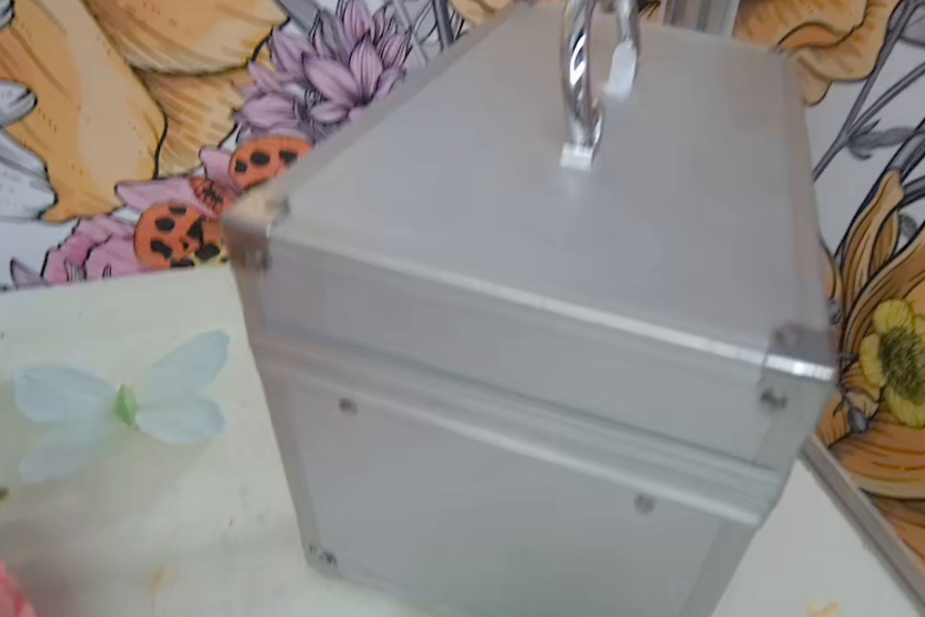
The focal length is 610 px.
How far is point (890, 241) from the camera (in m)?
0.333
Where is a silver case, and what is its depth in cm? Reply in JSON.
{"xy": [543, 358], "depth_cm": 15.4}
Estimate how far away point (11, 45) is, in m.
0.324
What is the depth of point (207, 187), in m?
0.405
